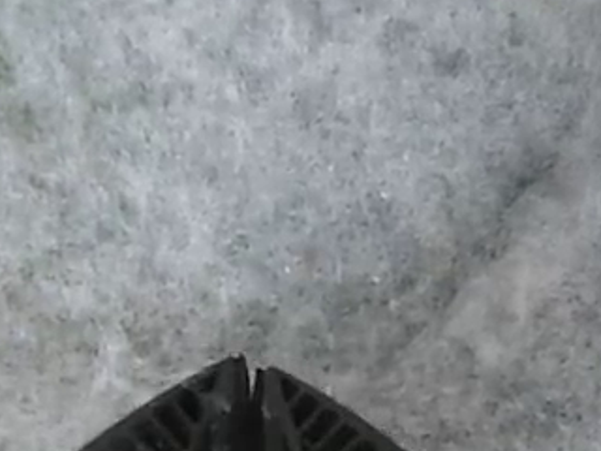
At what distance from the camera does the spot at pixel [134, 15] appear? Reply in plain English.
The spot at pixel [134, 15] sits about 131mm away.
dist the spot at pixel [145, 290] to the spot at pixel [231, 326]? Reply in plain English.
approx 15mm
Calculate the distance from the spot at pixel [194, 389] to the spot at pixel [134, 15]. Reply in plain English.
Close to 57mm.
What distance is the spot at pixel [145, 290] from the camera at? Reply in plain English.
Estimated at 133mm.
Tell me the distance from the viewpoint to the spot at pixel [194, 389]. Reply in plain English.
The depth is 117mm.
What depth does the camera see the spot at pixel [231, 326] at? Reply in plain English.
The depth is 135mm.
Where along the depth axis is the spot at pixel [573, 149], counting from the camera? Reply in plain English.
It's 142mm away.
